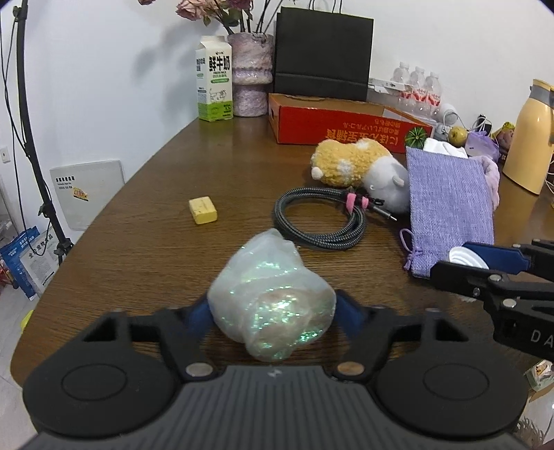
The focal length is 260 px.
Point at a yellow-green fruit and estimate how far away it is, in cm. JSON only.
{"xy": [458, 133], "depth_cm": 60.6}
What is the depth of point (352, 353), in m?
0.069
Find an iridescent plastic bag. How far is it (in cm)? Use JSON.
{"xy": [270, 303], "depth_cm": 10.4}
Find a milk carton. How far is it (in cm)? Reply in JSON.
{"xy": [214, 85], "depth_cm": 56.1}
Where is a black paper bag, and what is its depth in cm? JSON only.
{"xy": [322, 50], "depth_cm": 55.3}
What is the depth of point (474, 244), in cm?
15.3
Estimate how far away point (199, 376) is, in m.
0.056
